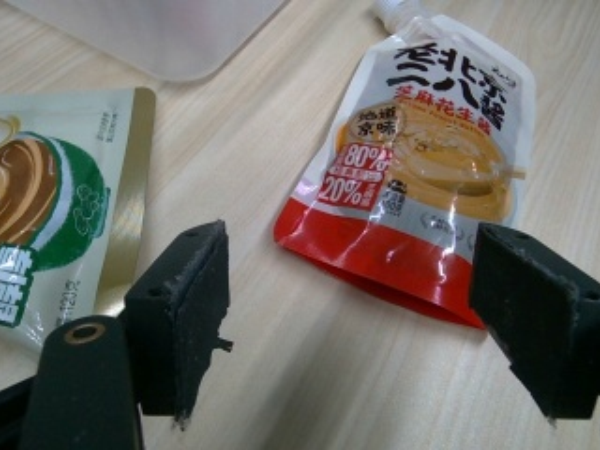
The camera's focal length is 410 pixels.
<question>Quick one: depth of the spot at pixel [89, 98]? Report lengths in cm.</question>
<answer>18.0</answer>
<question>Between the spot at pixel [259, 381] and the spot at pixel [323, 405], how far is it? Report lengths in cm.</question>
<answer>2.2</answer>
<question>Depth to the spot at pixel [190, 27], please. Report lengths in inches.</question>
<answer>6.2</answer>
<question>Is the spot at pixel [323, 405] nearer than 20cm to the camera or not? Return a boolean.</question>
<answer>true</answer>
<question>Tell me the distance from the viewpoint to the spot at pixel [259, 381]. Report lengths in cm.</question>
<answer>13.4</answer>
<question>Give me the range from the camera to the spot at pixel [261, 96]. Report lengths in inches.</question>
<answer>7.6</answer>
